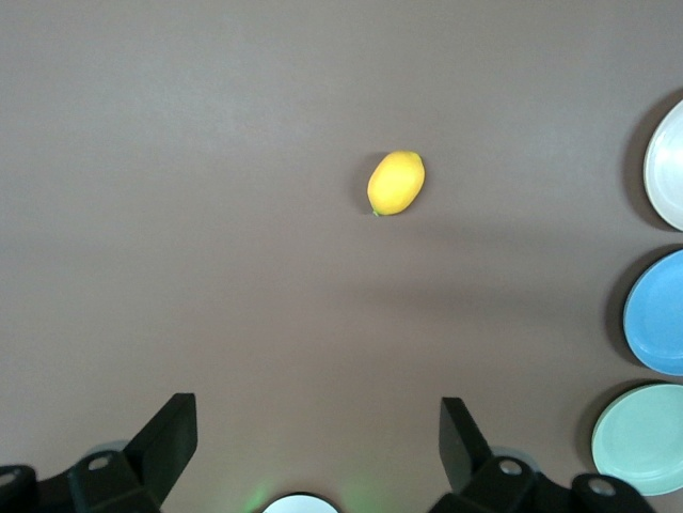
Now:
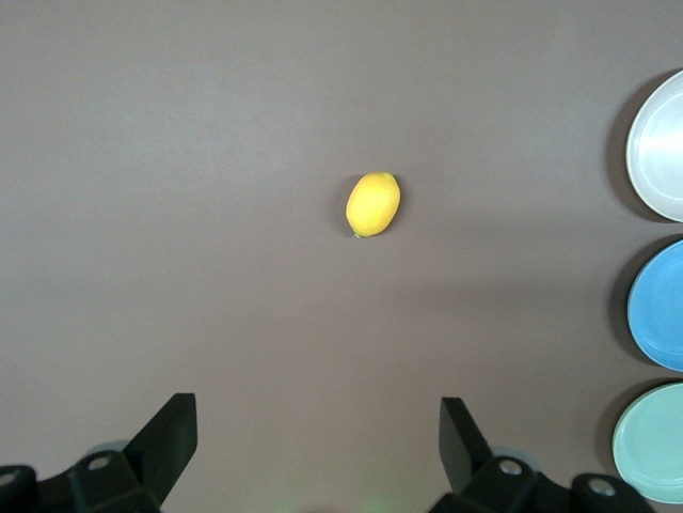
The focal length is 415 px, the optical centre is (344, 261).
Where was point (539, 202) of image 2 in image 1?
[555, 199]
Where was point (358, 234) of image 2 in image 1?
[376, 212]
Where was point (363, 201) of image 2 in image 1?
[388, 179]
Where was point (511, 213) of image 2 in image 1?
[527, 207]
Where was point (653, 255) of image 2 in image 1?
[655, 262]
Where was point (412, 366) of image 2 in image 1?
[412, 348]
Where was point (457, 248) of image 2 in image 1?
[471, 236]
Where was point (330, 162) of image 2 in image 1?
[355, 136]
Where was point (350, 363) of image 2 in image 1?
[351, 341]
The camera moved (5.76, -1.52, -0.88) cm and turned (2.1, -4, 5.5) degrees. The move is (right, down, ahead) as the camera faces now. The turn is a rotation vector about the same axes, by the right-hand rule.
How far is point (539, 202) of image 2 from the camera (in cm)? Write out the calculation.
Same point in image 1: (555, 199)
Lens distortion: small
Without the rotation = (555, 199) rotated by (-2.1, 4, -5.5) degrees = (585, 190)
Parallax in x = 585 - 539 = 46 px
Pixels from centre = 585 - 344 = 241 px
Depth = (focal length * move right - pixels from centre * move ahead) / parallax = (415 * 5.76 - 241 * (-0.88)) / 46 = (2390.4 - (-212.08)) / 46 = 2602.48 / 46 = 56.6 cm
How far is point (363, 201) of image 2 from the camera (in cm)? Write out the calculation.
Same point in image 1: (388, 179)
Lens distortion: small
Without the rotation = (388, 179) rotated by (-2.1, 4, -5.5) degrees = (410, 189)
Parallax in x = 410 - 363 = 47 px
Pixels from centre = 410 - 344 = 66 px
Depth = (focal length * move right - pixels from centre * move ahead) / parallax = (415 * 5.76 - 66 * (-0.88)) / 47 = (2390.4 - (-58.08)) / 47 = 2448.48 / 47 = 52.1 cm
